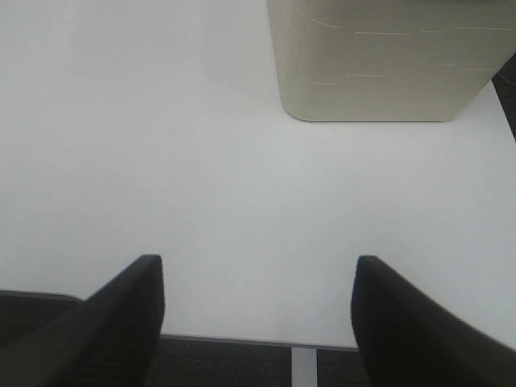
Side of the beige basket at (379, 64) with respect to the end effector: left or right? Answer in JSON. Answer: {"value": "right"}
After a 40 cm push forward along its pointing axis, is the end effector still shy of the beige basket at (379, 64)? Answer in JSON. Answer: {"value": false}
